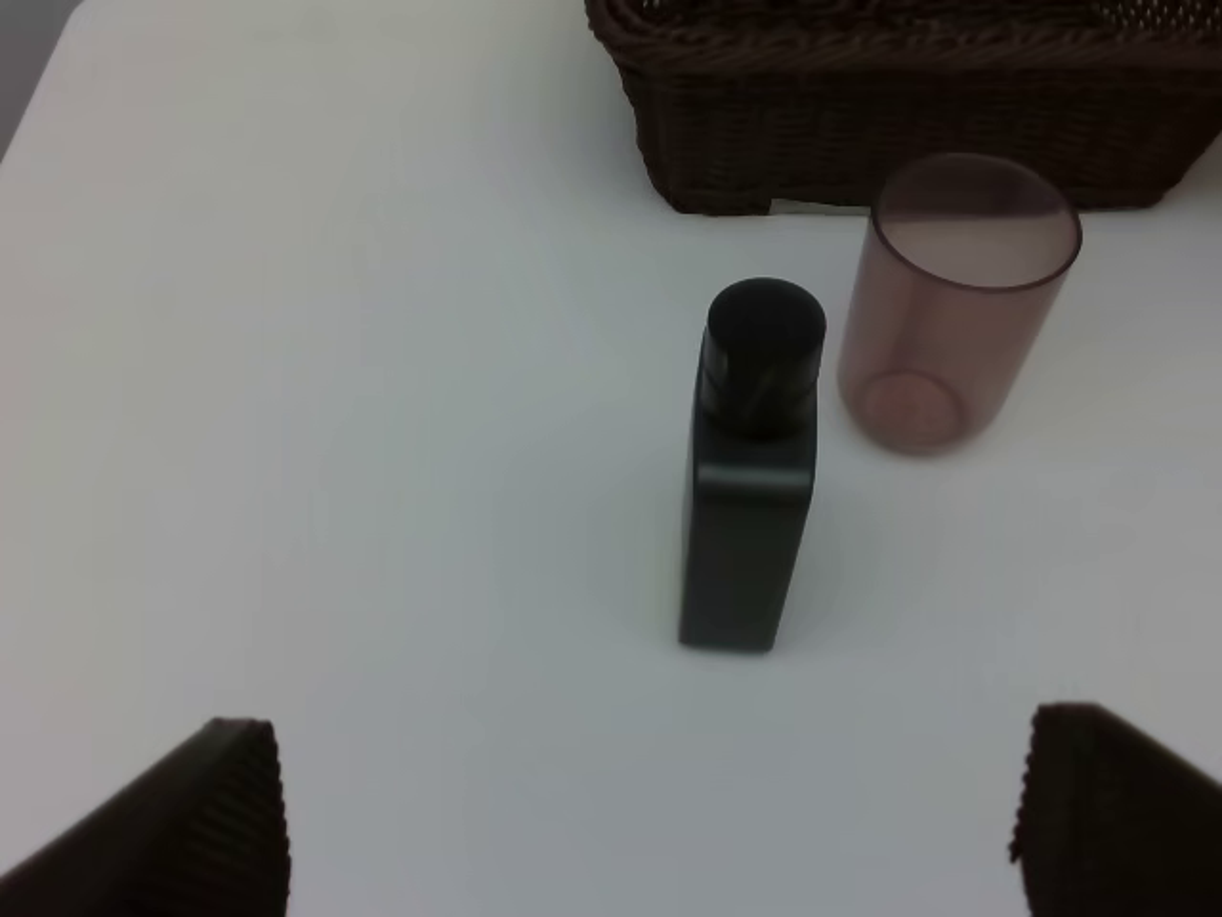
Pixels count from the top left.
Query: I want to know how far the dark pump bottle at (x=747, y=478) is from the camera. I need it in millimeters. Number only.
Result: 313
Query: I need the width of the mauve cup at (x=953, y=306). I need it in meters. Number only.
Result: 0.061
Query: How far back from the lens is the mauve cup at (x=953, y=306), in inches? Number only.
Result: 14.4
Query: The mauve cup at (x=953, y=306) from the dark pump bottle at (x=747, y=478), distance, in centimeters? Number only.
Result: 10.2
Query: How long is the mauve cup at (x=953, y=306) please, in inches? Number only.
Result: 4.2
